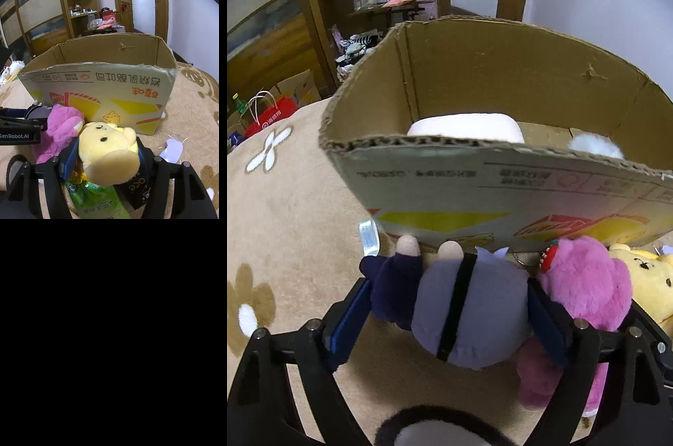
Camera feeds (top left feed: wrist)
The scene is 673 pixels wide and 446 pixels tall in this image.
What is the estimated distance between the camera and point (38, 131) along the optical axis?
8.8 centimetres

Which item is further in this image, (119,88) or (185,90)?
(185,90)

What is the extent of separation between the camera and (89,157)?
3.30 inches

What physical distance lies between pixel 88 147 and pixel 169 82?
3.57 inches

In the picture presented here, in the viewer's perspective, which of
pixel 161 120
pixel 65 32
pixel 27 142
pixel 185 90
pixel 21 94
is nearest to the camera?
pixel 27 142

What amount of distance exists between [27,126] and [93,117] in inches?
3.73

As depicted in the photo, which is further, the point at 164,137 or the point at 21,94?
the point at 21,94

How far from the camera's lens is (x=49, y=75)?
0.346ft

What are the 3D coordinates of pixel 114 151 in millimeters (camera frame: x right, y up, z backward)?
(4, -32, -75)

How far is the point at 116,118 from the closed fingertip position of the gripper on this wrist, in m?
0.031

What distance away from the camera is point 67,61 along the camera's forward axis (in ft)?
0.814

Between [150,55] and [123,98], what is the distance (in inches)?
5.61

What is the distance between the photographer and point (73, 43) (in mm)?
203

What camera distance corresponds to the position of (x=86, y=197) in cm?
7.9

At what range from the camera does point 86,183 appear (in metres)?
0.090

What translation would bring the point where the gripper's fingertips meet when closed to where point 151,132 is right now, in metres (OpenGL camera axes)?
(0.063, 0.007, -0.012)

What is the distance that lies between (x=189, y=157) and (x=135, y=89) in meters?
0.139

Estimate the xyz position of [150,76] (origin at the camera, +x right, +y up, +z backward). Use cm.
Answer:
(3.2, 2.6, -7.4)

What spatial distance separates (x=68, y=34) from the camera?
0.934 m

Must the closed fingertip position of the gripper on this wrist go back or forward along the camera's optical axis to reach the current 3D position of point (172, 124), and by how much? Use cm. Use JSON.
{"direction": "forward", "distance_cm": 2.6}

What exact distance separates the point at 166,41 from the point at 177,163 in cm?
215.2

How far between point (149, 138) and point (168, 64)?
0.354ft

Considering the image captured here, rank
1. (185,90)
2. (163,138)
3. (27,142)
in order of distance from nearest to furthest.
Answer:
(27,142)
(163,138)
(185,90)

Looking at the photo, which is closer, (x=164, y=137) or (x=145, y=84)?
(x=145, y=84)

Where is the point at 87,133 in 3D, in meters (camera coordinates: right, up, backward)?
(-0.023, -0.026, -0.108)

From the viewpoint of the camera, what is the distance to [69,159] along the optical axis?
7.4 cm

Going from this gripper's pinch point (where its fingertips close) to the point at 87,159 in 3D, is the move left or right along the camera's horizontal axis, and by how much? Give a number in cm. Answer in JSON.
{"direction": "left", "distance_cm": 1.7}
